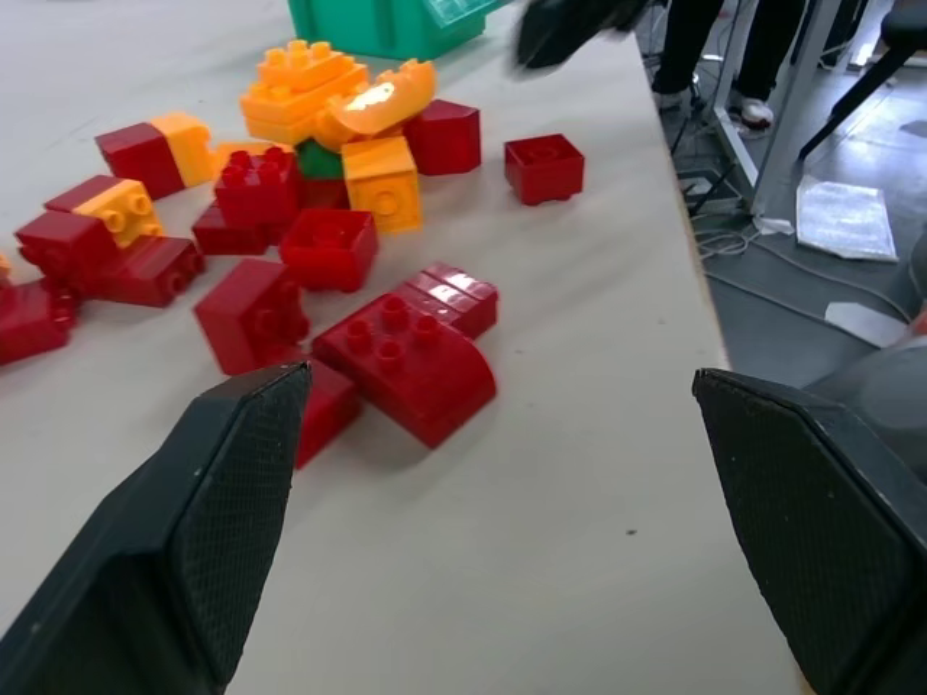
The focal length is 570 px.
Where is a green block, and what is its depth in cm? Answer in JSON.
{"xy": [400, 29], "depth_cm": 43.7}
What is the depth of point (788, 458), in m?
0.075
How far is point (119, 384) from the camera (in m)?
0.209
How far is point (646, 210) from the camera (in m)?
0.273
